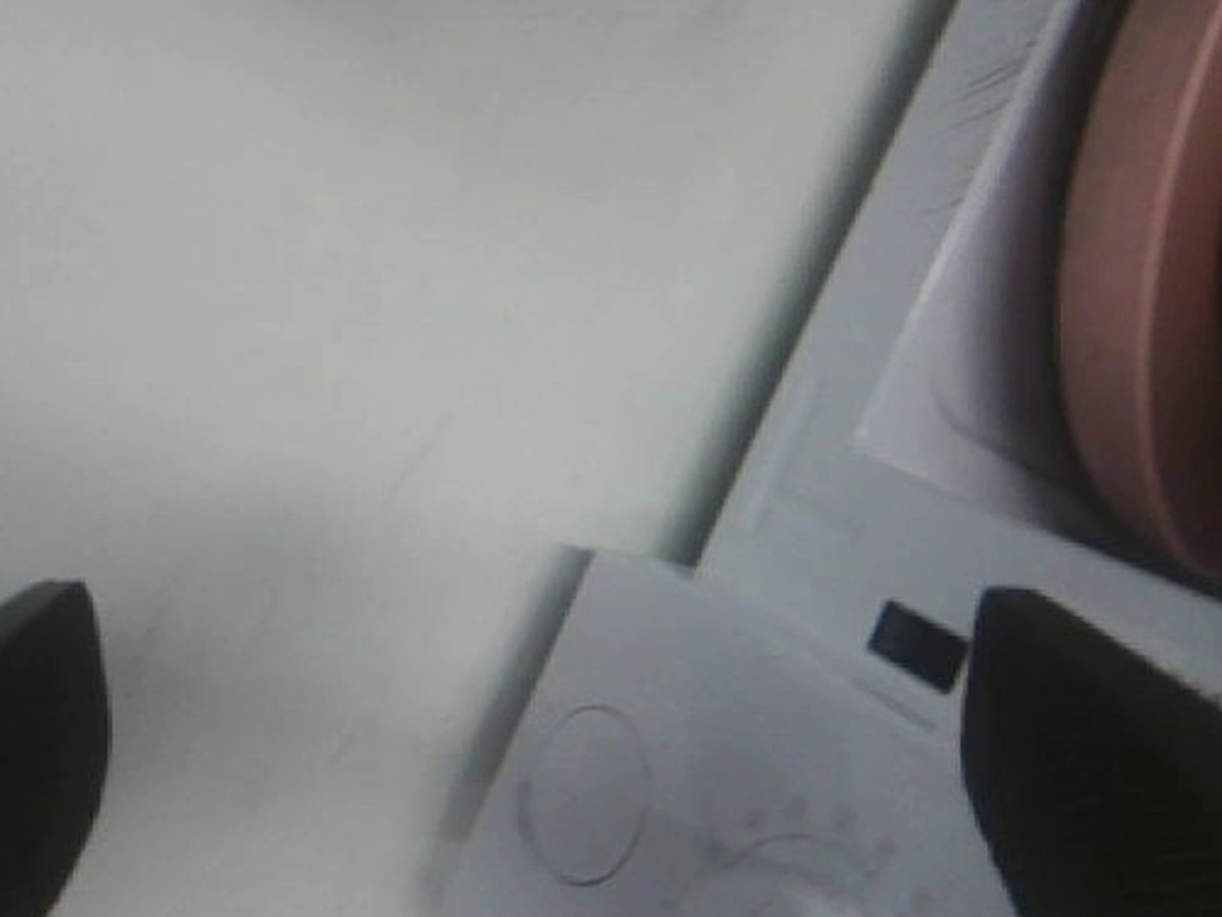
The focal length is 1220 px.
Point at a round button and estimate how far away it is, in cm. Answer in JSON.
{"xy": [582, 793], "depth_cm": 27.5}
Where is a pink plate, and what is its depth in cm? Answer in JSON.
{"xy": [1198, 436], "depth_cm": 33.5}
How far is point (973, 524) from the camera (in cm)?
22.9
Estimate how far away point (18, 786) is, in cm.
10.1
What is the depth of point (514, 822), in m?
0.29
